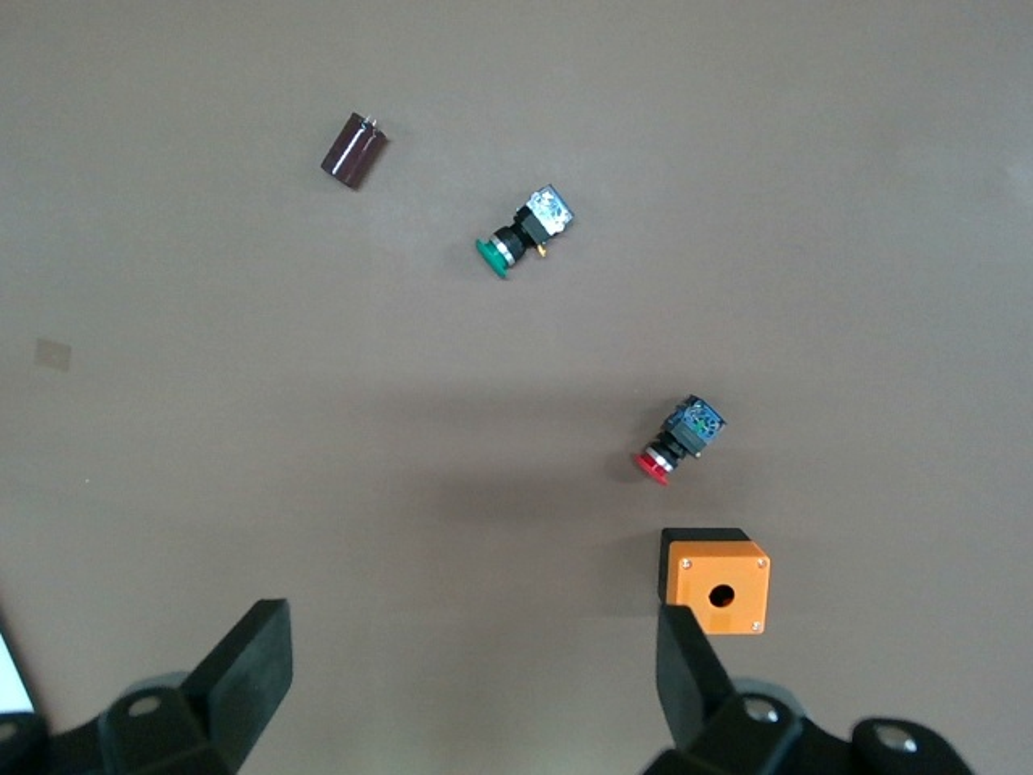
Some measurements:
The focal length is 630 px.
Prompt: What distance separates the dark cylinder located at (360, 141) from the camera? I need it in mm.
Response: Estimated at 492 mm.

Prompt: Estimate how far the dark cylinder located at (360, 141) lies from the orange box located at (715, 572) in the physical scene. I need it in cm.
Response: About 45.7 cm.

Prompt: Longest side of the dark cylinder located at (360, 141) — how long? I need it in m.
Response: About 0.052 m, I think.

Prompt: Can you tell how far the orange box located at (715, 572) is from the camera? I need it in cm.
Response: I'd say 52.5 cm.

